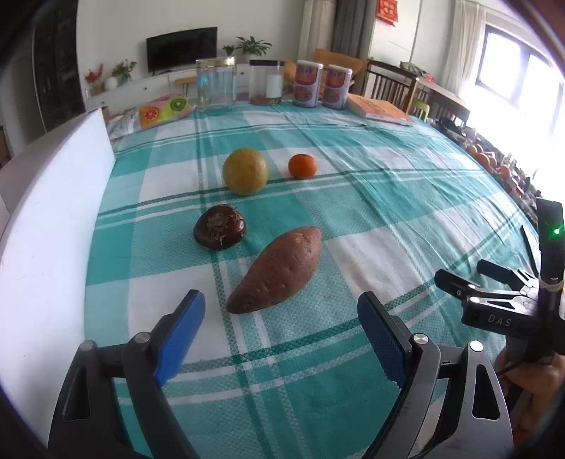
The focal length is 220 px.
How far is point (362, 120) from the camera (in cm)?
46.0
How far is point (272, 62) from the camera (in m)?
0.387
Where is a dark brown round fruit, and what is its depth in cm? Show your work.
Position in the image: (220, 227)
Opposite edges: (200, 244), (239, 212)
Size in pixels = √((239 - 200)² + (244 - 212)²) = 50 px
Physical size ≈ 4.1 cm
Depth = focal length × physical size / size in pixels = 220 × 4.1 / 50 = 18.0 cm
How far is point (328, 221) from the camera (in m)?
0.215
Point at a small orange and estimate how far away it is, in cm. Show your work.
Position in the image: (303, 166)
Opposite edges: (302, 153), (302, 179)
Size in pixels = 179 - 153 = 26 px
Physical size ≈ 3.1 cm
Depth = focal length × physical size / size in pixels = 220 × 3.1 / 26 = 26.2 cm
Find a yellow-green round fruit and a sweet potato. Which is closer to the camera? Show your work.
Yellow-green round fruit: pixel (246, 169), depth ≈ 20.3 cm
Sweet potato: pixel (287, 263), depth ≈ 13.9 cm
Depths: 13.9 < 20.3
Closer to the camera: sweet potato
